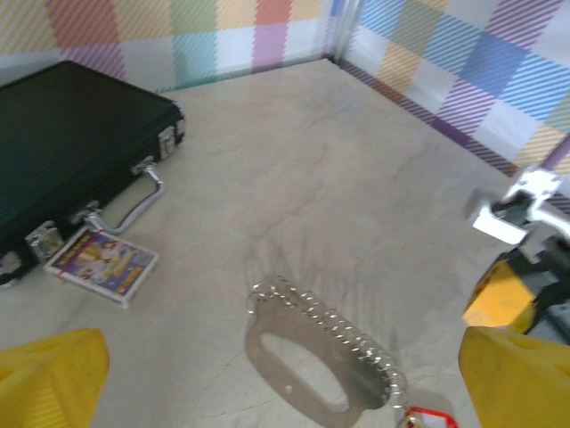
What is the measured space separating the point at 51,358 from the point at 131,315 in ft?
0.931

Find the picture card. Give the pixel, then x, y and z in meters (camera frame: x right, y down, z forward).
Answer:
(99, 260), at (-0.181, 0.046, 0.347)

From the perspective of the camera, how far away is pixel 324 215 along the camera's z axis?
470mm

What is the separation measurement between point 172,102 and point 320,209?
0.246 m

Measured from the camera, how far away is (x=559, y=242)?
262 millimetres

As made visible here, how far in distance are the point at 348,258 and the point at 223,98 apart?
0.379 m

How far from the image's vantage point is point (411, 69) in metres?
0.761

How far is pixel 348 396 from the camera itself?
317 mm

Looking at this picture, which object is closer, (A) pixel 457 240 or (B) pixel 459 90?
(A) pixel 457 240

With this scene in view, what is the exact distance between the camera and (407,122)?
68.4 centimetres

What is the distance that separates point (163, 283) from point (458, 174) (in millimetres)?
503

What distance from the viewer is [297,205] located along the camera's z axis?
1.557 feet

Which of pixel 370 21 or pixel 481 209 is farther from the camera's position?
pixel 370 21

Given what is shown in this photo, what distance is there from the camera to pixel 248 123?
23.16 inches

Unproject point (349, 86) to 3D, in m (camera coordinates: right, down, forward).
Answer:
(0.149, -0.274, 0.747)

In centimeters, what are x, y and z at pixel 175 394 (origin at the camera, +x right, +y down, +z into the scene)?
(-8.8, 15.2, 29.5)

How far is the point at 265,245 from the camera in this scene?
1.372 ft

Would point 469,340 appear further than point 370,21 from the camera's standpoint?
No
